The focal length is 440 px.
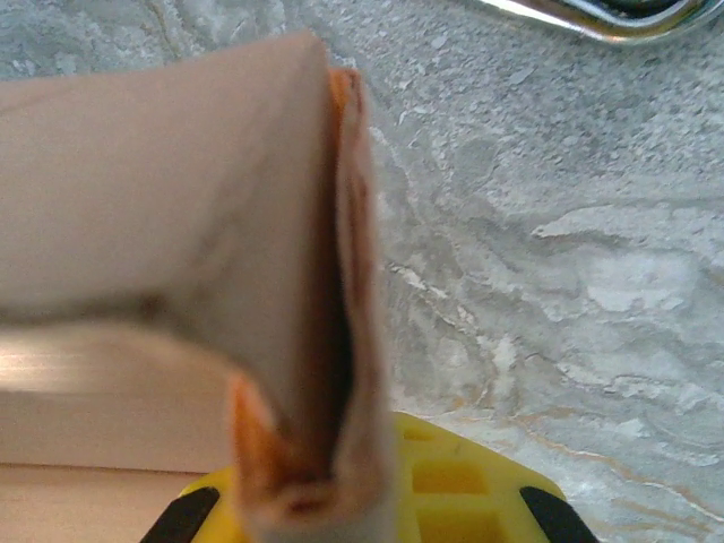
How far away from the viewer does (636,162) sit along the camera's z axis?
0.106 meters

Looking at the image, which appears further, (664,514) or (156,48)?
(156,48)

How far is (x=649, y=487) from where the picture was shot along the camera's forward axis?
4.43 inches

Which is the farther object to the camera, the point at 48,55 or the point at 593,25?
the point at 48,55

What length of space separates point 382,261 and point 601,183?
0.059 m

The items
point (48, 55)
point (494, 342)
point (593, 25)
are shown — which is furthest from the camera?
point (48, 55)

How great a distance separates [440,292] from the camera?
121 millimetres

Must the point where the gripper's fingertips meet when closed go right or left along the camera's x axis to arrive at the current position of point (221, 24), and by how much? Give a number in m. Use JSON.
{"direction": "left", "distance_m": 0.043}

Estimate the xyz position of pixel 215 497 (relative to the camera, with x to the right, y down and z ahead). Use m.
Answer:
(-0.021, 0.032, 0.061)

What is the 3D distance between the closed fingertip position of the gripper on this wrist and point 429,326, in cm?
4.0

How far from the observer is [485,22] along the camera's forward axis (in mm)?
111

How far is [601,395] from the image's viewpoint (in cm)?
11.3

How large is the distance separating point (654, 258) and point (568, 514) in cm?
7.5

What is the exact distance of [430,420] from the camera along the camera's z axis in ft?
0.413

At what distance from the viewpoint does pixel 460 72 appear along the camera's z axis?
11.4 cm

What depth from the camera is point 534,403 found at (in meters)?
0.118

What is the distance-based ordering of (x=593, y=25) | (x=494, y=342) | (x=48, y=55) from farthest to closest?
(x=48, y=55)
(x=494, y=342)
(x=593, y=25)

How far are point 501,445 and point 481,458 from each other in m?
0.056

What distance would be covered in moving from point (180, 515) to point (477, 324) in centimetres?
8.5

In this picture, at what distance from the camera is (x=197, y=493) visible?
0.205 ft

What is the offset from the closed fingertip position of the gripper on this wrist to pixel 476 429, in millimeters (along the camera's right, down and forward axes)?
(31, 8, 29)

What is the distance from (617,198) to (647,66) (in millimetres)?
31

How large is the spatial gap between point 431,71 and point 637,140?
0.175ft

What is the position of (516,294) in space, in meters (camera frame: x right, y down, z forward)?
(0.040, 0.006, 0.116)

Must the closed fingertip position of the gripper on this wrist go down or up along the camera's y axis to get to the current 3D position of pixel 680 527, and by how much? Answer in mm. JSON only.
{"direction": "down", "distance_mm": 30}

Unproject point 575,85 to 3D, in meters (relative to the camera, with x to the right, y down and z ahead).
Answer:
(0.052, -0.046, 0.107)

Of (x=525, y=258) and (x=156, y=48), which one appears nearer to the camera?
(x=525, y=258)
